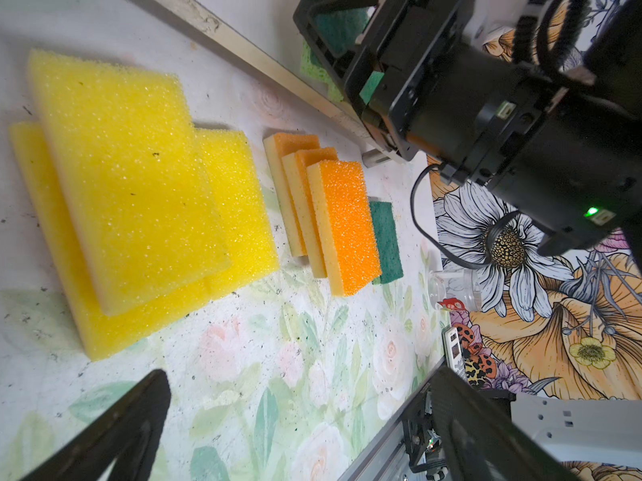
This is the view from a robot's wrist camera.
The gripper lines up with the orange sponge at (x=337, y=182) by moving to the right.
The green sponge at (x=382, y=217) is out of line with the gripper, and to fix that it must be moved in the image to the left.
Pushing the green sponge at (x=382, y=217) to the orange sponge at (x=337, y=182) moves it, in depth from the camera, closer
